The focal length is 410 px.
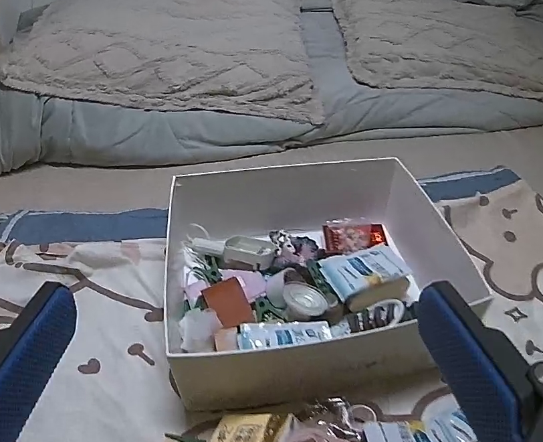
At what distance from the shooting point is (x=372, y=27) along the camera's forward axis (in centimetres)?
92.5

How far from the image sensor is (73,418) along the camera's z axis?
1.152 ft

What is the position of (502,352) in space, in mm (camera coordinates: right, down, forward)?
(52, 31, 80)

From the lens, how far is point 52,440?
323mm

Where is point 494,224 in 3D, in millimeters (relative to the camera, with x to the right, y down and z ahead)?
(373, 15, 617)

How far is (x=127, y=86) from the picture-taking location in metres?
0.754

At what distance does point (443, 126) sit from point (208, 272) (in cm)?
70.0

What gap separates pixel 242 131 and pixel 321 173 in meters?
0.324

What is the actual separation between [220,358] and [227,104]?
60.5cm

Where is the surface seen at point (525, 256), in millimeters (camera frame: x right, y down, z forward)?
(398, 67, 557)

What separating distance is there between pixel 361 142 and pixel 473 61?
1.280 ft

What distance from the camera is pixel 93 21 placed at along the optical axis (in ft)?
2.575

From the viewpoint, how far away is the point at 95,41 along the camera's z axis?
0.746 m

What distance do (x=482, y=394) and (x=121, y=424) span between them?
381 millimetres

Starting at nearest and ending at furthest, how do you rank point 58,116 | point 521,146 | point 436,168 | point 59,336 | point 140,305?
point 59,336 < point 140,305 < point 58,116 < point 436,168 < point 521,146

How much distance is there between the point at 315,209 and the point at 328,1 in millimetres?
771

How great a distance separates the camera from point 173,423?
1.219 ft

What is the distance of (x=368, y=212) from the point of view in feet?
1.957

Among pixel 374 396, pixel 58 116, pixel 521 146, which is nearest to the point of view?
pixel 374 396

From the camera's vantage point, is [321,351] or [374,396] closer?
[321,351]

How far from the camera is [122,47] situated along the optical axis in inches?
30.01

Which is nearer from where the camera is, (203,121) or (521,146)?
(203,121)

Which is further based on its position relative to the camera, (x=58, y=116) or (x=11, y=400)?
(x=58, y=116)
